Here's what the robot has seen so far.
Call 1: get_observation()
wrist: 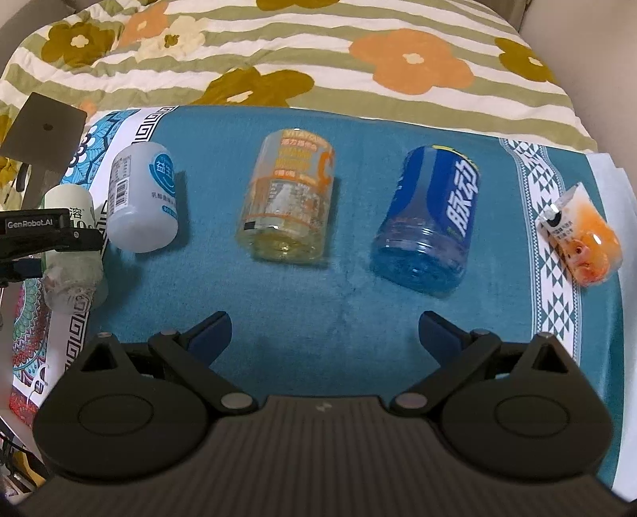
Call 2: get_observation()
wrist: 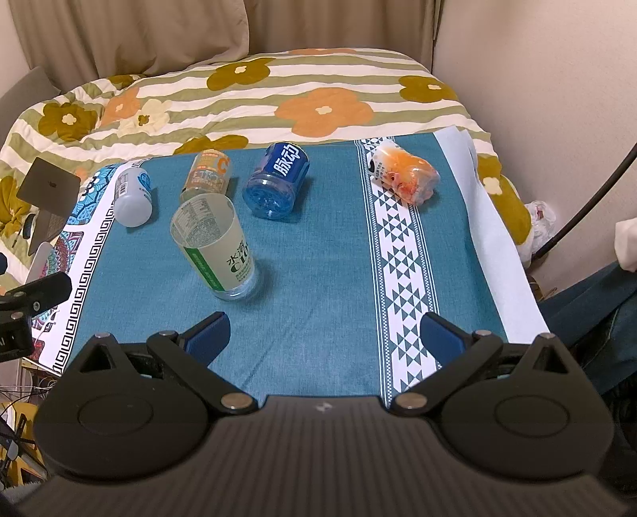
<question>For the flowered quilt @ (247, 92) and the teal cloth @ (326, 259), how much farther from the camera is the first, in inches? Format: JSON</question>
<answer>{"value_in": 22.2}</answer>
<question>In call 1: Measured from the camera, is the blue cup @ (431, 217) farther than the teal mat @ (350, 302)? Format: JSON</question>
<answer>{"value": false}</answer>
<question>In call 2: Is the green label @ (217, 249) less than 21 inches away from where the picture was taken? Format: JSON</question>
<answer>{"value": true}</answer>
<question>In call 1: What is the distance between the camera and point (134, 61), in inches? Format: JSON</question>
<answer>{"value_in": 23.5}</answer>
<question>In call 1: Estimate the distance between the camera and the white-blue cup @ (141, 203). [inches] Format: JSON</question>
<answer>{"value_in": 7.1}</answer>
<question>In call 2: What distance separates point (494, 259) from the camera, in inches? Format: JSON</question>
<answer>{"value_in": 11.0}</answer>
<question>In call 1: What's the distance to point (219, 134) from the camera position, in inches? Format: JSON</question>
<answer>{"value_in": 10.4}</answer>
